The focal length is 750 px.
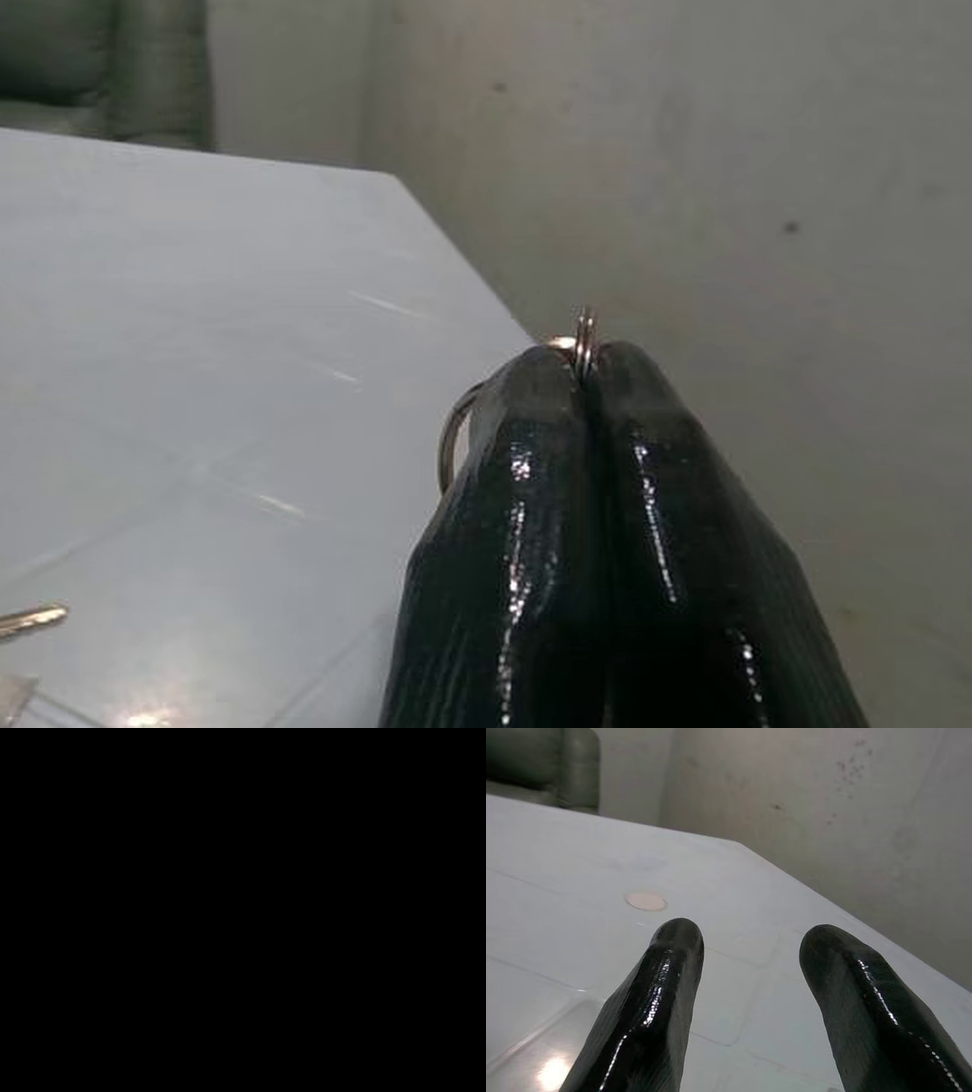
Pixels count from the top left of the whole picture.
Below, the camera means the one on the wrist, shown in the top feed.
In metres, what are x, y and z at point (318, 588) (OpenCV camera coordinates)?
(-0.061, 0.082, 0.276)

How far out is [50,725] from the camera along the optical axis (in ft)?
0.703

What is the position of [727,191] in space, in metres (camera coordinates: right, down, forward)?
(0.170, -0.122, 0.519)

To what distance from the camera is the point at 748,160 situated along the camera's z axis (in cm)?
49.9

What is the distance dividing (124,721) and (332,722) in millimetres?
58

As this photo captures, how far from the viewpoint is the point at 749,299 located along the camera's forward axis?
0.494 metres

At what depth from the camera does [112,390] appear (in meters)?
0.375

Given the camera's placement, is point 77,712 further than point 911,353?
No

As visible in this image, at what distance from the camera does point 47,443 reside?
329 mm

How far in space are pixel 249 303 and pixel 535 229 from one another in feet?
1.358

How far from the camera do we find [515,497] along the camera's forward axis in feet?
0.213

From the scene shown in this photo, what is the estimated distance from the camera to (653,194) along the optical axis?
61.5 centimetres

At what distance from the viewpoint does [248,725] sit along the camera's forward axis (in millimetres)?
224

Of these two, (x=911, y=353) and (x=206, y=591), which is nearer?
(x=206, y=591)

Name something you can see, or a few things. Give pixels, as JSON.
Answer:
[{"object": "metal key ring", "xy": [583, 331]}]

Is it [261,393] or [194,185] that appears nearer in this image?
[261,393]

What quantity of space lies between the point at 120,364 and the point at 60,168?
0.548m
